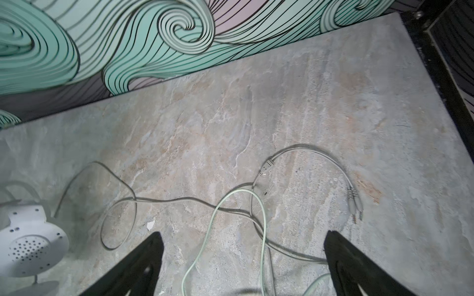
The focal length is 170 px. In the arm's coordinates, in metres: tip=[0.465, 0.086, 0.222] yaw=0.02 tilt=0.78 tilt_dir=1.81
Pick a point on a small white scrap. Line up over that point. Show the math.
Small white scrap: pixel (151, 225)
Where the gripper would land: (266, 212)
Error right in the picture ≈ -0.236 m
Error up in the picture ≈ -0.026 m
Picture right, in the arm's axes = (cos(yaw), sin(yaw)) = (cos(0.02), sin(0.02)) = (1.000, 0.020)
Picture up, in the arm's axes = (-sin(yaw), cos(yaw)) = (-0.020, 1.000)
Move = error right * picture right + error up * picture up = -0.236 * (1.000, 0.020) + (-0.026) * (-0.020, 1.000) = (-0.235, -0.031) m
Target = tip + move = (0.465, 0.086) + (-0.235, -0.031) = (0.230, 0.055) m
Distance to move = sqrt((-0.235)^2 + (-0.031)^2) = 0.237 m
Lined up before the move (within 0.02 m)? 0.237 >= 0.02, so no
